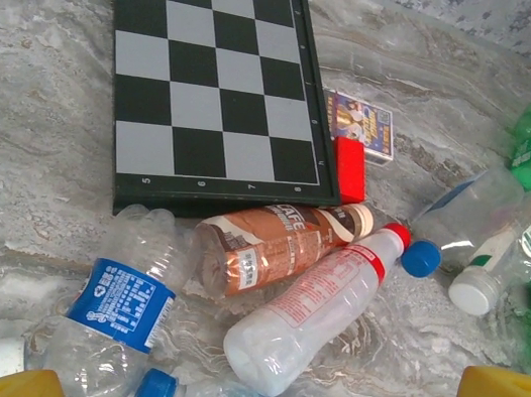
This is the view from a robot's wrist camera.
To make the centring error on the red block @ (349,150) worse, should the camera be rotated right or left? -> Left.
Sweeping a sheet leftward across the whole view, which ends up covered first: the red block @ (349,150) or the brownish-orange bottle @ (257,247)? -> The red block.
